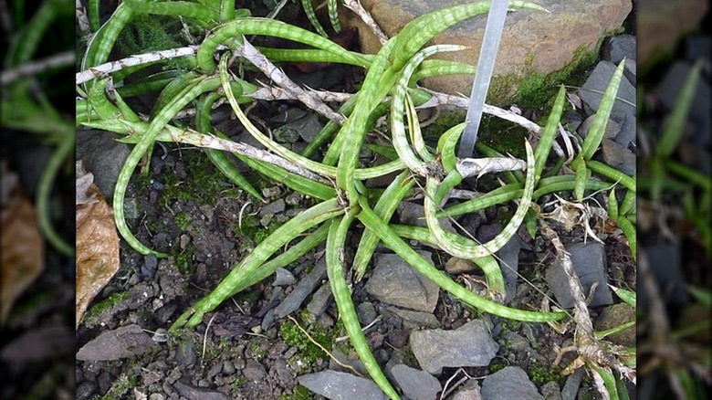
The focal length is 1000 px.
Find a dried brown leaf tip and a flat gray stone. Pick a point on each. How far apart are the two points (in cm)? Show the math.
Dried brown leaf tip: pixel (94, 241), depth ~ 83.6 cm
Flat gray stone: pixel (454, 347), depth ~ 80.0 cm
Offset in the image plane ~ 30.9 cm
Depth offset = 83.6 - 80.0 = 3.6 cm
Total distance = sqrt(offset in the image plane**2 + depth offset**2) = sqrt(30.9**2 + 3.6**2) = 31.1 cm
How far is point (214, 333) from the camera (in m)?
0.821
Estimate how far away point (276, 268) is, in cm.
83.1
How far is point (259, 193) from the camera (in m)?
0.873
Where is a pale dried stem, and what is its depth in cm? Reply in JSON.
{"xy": [583, 320], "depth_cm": 79.7}
